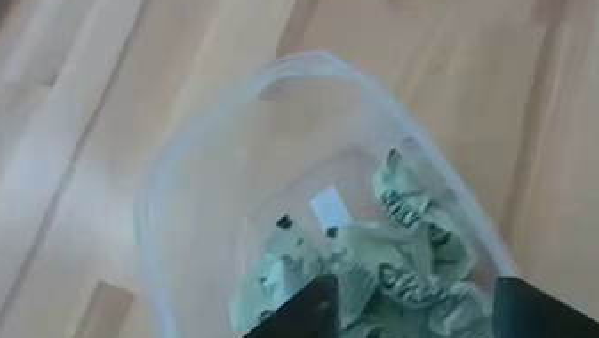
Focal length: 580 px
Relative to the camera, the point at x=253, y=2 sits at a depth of 28 cm.
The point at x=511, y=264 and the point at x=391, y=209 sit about 4 cm from each other.
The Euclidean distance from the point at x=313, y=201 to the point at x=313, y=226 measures 1 cm.
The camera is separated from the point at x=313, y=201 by 22 cm.
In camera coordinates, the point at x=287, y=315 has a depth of 9 cm.
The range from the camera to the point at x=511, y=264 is 18 cm.
